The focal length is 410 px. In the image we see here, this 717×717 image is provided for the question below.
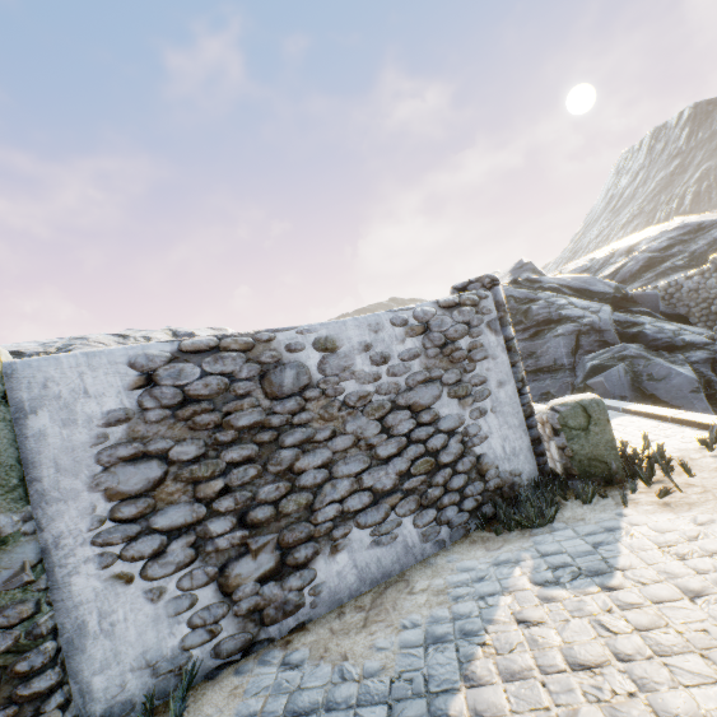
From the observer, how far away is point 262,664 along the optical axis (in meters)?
3.50

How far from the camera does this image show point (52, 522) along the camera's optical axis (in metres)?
3.21

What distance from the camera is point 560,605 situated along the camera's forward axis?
3279 millimetres

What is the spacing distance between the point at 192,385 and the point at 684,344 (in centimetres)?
1424

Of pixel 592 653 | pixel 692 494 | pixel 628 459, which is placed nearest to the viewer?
pixel 592 653

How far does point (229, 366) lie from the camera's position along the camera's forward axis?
4049 millimetres

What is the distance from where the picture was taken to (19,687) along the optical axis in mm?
2862

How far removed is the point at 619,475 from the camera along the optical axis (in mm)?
5365

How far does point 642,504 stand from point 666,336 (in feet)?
34.0

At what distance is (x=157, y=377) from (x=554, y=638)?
3.85 metres

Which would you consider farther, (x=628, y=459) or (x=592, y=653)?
(x=628, y=459)

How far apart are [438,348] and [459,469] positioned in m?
1.56

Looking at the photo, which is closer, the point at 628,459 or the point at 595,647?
the point at 595,647

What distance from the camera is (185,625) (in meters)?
3.49

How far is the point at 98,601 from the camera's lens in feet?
10.7

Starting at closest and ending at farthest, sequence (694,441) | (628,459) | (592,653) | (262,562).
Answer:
1. (592,653)
2. (262,562)
3. (628,459)
4. (694,441)

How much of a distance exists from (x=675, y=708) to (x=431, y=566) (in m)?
2.47

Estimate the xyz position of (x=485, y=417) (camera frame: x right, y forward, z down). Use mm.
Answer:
(1713, 5447, 796)

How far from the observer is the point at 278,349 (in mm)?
4302

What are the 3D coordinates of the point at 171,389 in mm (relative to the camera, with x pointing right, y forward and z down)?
(-1726, 3772, 289)

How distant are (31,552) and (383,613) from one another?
2952 millimetres

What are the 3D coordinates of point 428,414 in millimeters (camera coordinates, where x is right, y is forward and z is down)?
(871, 5037, 704)

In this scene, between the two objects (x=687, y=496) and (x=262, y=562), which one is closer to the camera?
(x=262, y=562)
